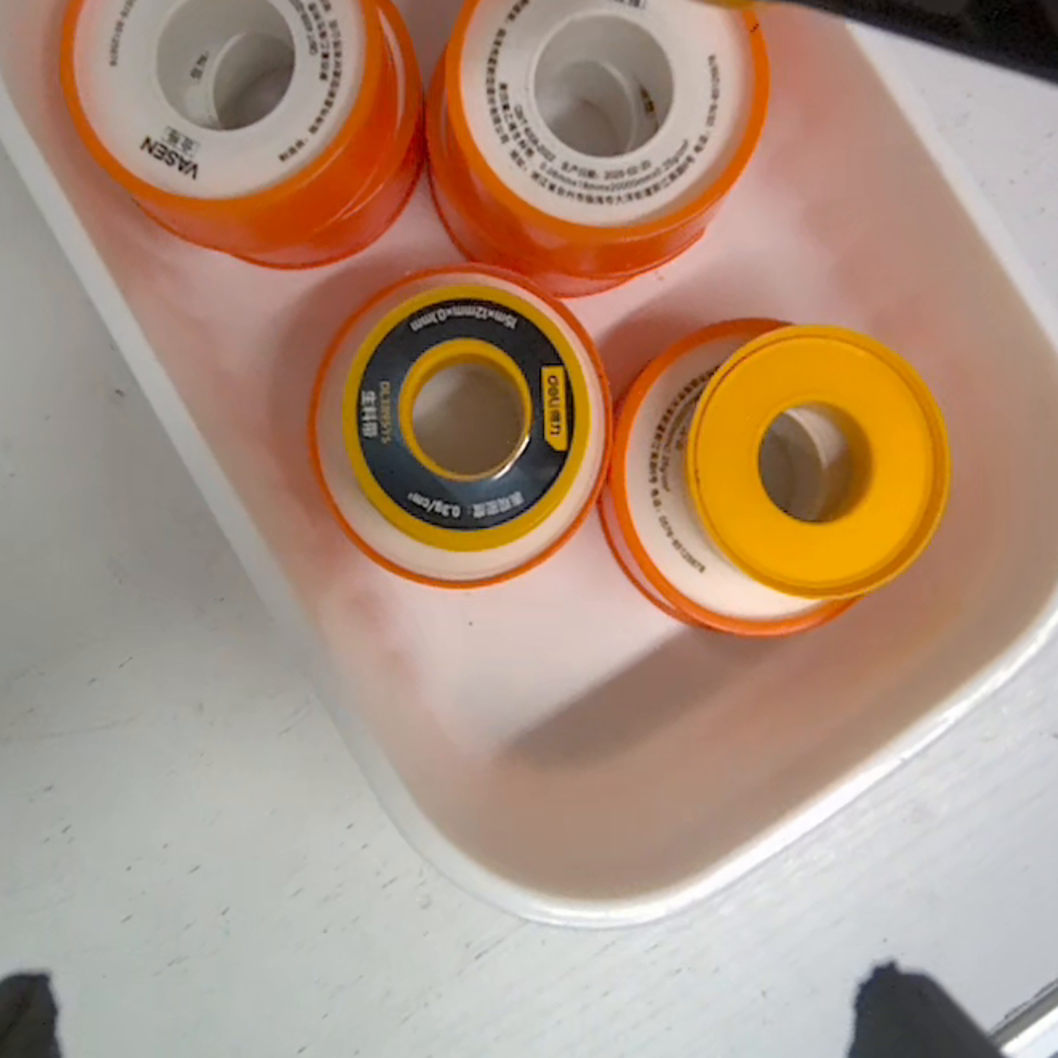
Q: Poking the yellow spool near 817,404 so it drifts away from the orange spool near 240,56: left or right side, as the camera sees it?
A. left
B. right
A: A. left
Q: Which side edge of the image is the orange spool near 240,56 not nearer to than the yellow spool near 817,404, right or left?
A. left
B. right
A: B. right
Q: In image coordinates where y increases downward, which object has the bigger y value: the yellow spool near 817,404 or the orange spool near 240,56?
A. the yellow spool
B. the orange spool
A: A. the yellow spool
